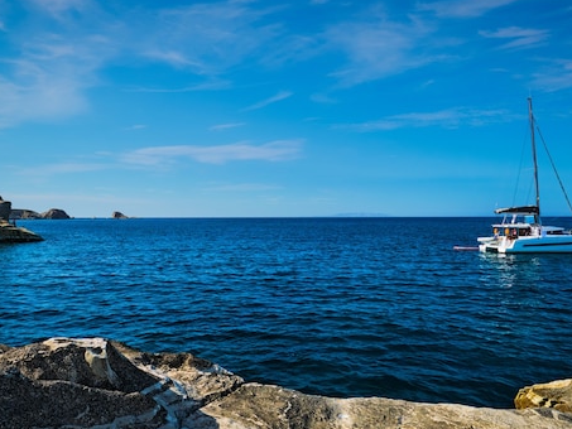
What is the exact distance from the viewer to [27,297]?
2307 cm

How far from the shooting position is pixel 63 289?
25.4m

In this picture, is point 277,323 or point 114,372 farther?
point 277,323

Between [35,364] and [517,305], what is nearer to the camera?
[35,364]

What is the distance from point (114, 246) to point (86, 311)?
44.1m

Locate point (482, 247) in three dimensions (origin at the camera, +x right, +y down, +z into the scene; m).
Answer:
(23.76, 4.09, 47.73)

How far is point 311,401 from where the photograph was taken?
6.44 metres

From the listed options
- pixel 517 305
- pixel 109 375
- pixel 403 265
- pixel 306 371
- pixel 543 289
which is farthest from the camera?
pixel 403 265

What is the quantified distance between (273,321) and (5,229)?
62550mm

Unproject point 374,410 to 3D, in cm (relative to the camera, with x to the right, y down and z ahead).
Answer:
(139, 309, 622)

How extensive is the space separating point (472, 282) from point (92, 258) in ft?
127

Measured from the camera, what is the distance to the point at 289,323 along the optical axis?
679 inches

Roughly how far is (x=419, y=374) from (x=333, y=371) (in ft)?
8.45

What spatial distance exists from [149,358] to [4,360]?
2.66 m

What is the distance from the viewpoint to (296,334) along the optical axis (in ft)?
51.1

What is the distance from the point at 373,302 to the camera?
21494 millimetres

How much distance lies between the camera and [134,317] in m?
18.3

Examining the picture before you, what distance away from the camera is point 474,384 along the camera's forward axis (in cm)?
1123

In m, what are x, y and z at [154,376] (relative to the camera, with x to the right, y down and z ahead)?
(-2.11, 2.62, 6.39)

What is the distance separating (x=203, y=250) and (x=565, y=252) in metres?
43.0

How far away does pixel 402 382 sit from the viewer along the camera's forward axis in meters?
11.3

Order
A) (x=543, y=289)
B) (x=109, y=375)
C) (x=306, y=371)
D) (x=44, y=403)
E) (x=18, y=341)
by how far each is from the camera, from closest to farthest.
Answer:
1. (x=44, y=403)
2. (x=109, y=375)
3. (x=306, y=371)
4. (x=18, y=341)
5. (x=543, y=289)
